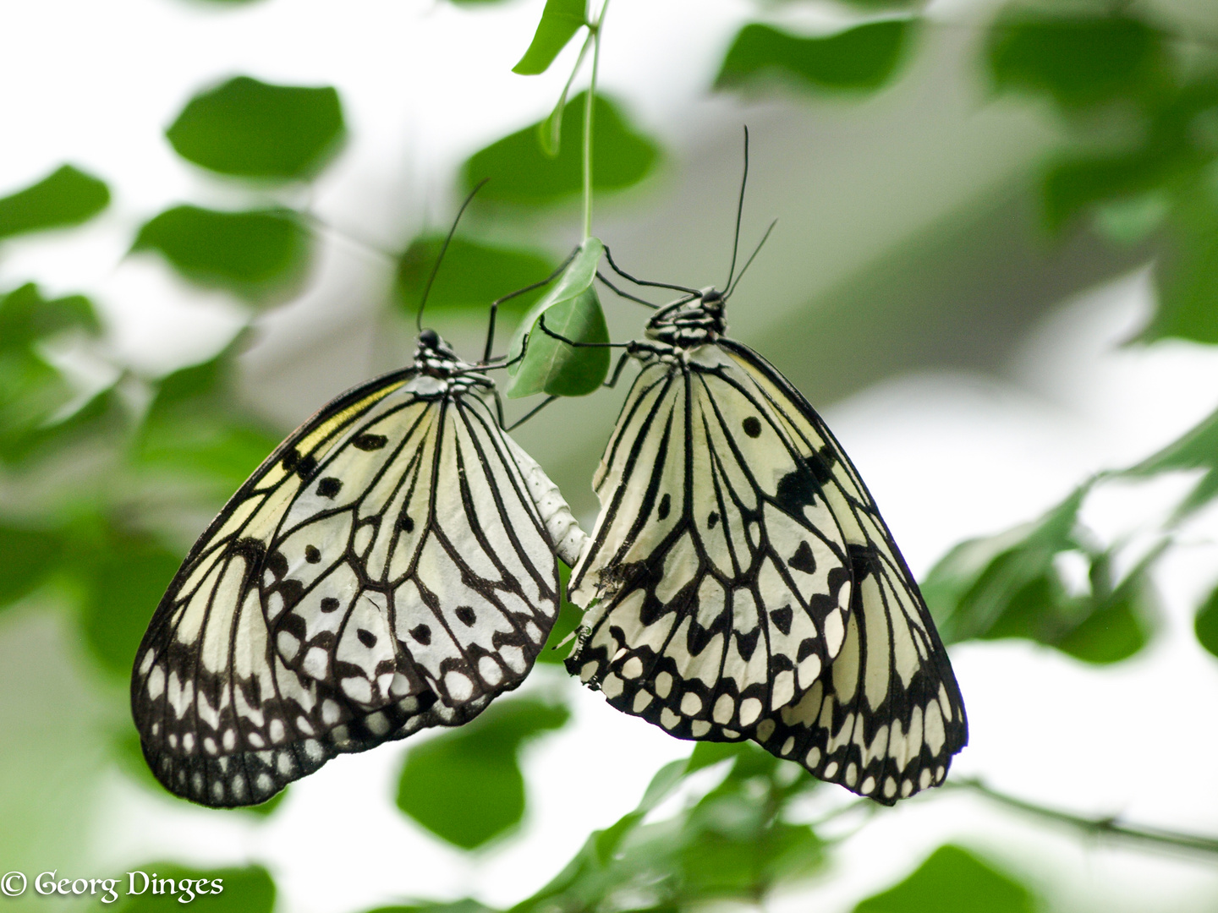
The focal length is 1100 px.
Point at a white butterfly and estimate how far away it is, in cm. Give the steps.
Position in the image: (756, 575)
Opposite edges: (611, 260), (885, 801)
Span in the image = √((885 − 611)² + (801 − 260)²) = 606 px
True span ≈ 8.6 cm
Distance from the camera = focal length × true span ÷ span in the image = 1100 × 8.6 ÷ 606 = 15.6 cm
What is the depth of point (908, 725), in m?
0.157
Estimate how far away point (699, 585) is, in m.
0.156
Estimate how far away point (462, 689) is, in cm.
14.8
